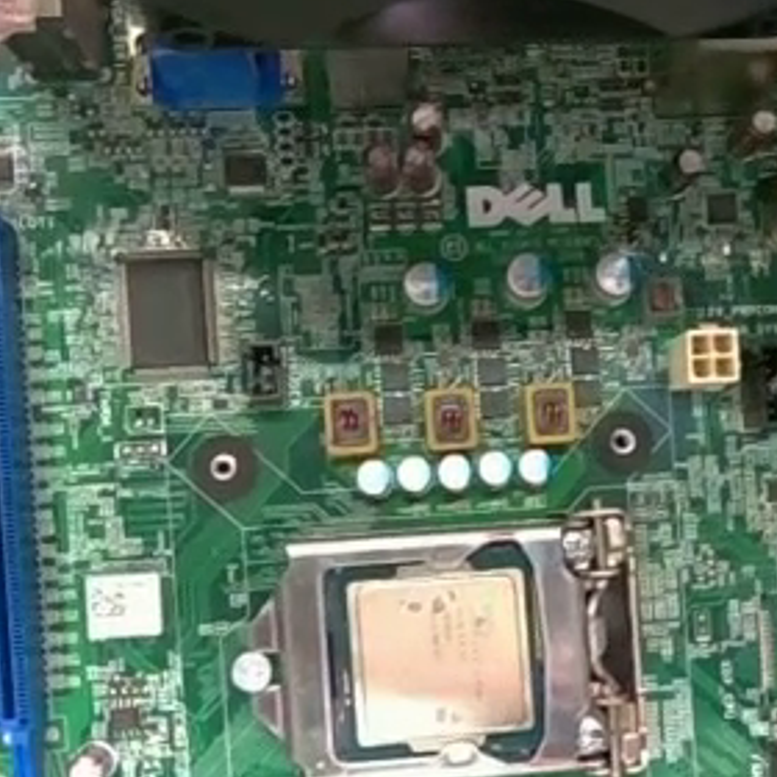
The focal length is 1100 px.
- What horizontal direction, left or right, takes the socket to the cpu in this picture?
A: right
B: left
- B: left
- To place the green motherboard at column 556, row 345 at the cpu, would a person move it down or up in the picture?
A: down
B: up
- A: down
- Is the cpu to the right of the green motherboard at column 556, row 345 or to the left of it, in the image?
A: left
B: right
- A: left
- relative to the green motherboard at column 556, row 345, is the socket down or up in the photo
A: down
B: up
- A: down
